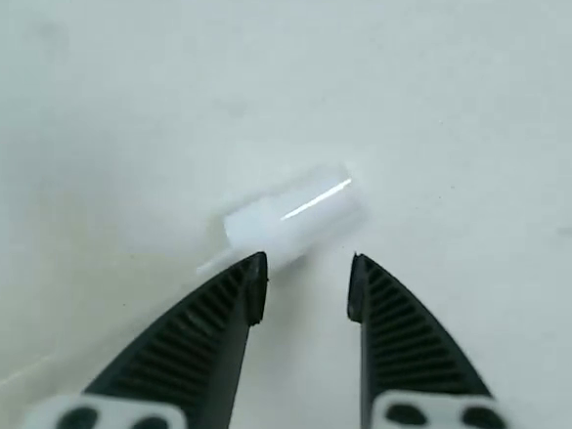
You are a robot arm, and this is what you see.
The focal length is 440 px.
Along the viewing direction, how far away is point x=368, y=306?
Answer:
Looks like 11.1 cm.
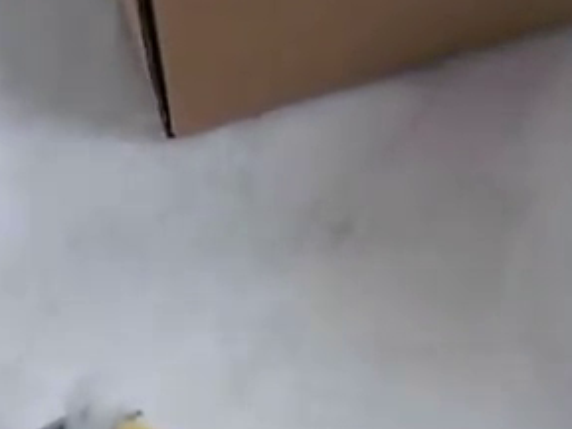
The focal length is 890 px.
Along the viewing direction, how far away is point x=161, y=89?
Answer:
Looks like 16.9 cm.
